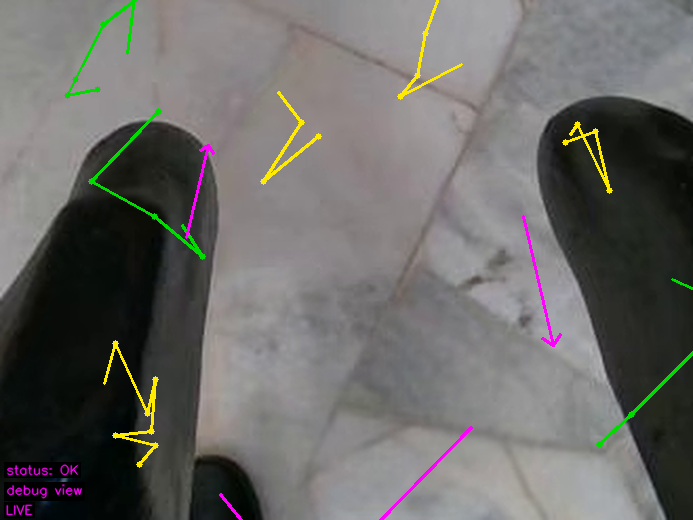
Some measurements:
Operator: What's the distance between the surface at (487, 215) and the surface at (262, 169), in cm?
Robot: about 17.9 centimetres
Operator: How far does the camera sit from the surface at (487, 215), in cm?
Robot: about 66.4 centimetres
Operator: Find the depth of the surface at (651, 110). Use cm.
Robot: about 9.4 centimetres
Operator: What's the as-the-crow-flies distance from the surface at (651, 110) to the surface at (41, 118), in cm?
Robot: about 63.7 centimetres
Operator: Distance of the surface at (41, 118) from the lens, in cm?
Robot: about 65.9 centimetres
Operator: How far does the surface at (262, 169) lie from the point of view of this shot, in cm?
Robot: about 66.3 centimetres
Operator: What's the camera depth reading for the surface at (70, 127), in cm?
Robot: about 66.0 centimetres
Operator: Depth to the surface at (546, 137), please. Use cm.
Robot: about 10.4 centimetres
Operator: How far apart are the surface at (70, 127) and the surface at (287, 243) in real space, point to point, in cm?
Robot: about 19.8 centimetres
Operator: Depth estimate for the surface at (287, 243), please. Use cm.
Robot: about 65.9 centimetres
